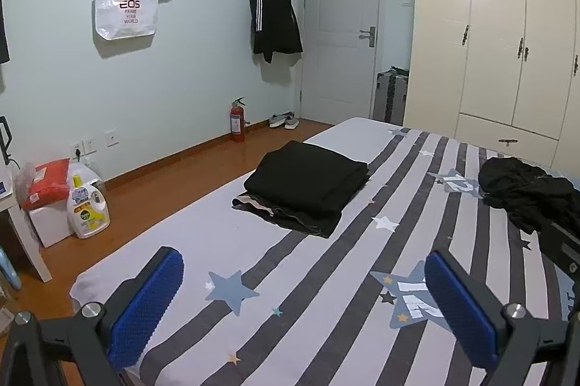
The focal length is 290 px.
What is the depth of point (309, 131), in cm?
281.4
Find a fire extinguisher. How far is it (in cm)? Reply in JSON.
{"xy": [236, 115], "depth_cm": 232.4}
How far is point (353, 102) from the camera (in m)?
2.765
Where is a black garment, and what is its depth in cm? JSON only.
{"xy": [535, 200], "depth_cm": 64.7}
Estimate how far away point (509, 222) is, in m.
0.657
